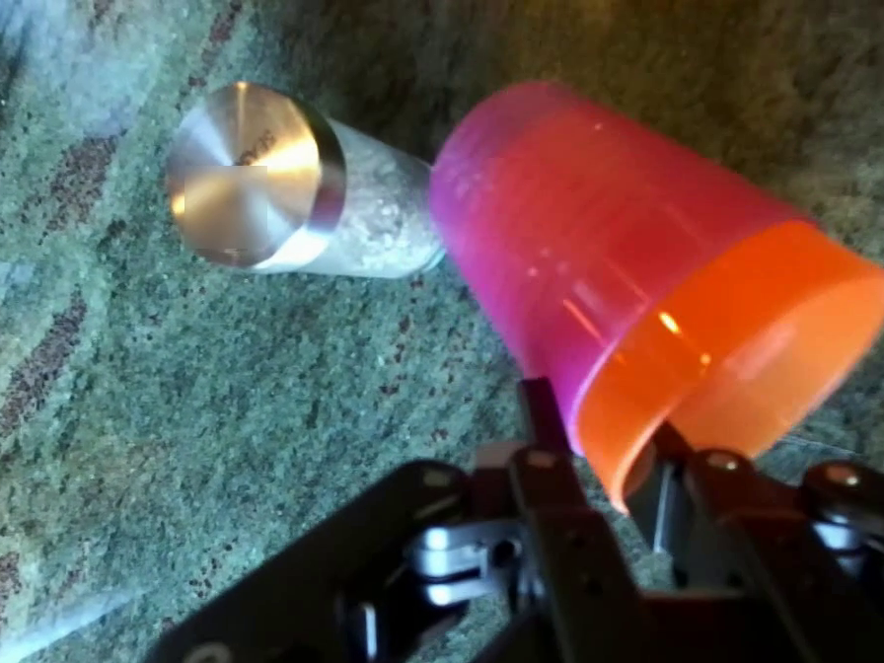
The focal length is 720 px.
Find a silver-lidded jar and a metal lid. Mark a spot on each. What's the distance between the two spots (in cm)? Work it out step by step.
Silver-lidded jar: pixel (298, 195), depth ~ 15.6 cm
Metal lid: pixel (254, 174), depth ~ 15.7 cm
Difference across the image ~ 1.1 cm
Depth difference = 15.7 - 15.6 = 0.1 cm
Straight-line distance = sqrt(difference across the image**2 + depth difference**2) = sqrt(1.1**2 + 0.1**2) = 1.1 cm
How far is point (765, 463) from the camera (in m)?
0.22
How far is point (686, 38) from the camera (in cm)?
22.0
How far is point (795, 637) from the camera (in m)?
0.08
